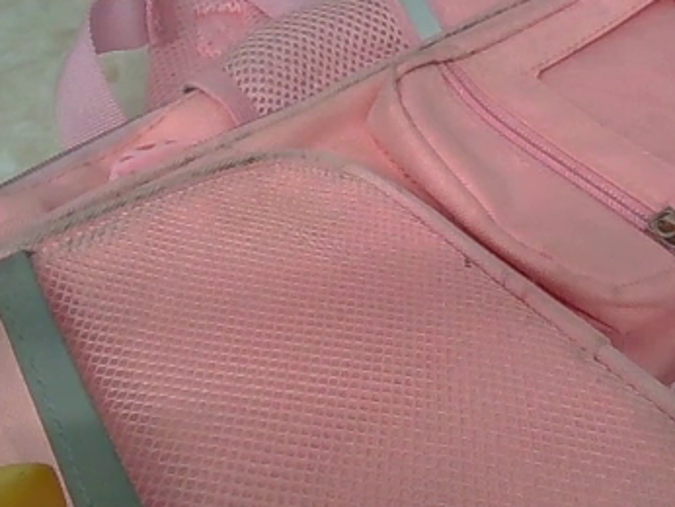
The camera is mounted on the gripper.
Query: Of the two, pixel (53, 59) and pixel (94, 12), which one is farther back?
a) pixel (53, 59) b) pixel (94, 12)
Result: a) pixel (53, 59)
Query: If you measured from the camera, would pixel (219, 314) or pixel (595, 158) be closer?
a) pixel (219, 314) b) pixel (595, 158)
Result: a) pixel (219, 314)
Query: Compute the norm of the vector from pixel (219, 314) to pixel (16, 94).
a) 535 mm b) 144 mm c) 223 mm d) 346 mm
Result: c) 223 mm
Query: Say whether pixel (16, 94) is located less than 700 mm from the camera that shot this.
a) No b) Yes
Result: b) Yes
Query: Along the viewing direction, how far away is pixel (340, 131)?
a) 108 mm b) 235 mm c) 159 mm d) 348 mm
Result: b) 235 mm
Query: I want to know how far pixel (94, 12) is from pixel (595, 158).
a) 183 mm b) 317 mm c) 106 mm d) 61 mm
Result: a) 183 mm
